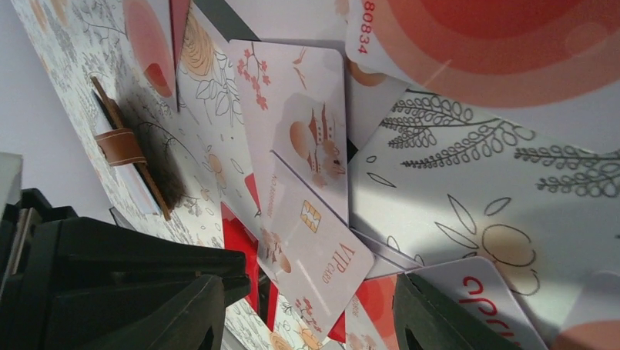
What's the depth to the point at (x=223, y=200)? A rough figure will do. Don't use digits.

one hundred eighty-five millimetres

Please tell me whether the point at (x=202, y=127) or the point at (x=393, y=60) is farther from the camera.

the point at (x=202, y=127)

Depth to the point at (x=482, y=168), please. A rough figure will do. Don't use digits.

sixty-seven millimetres

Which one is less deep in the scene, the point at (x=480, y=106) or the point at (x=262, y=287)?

the point at (x=480, y=106)

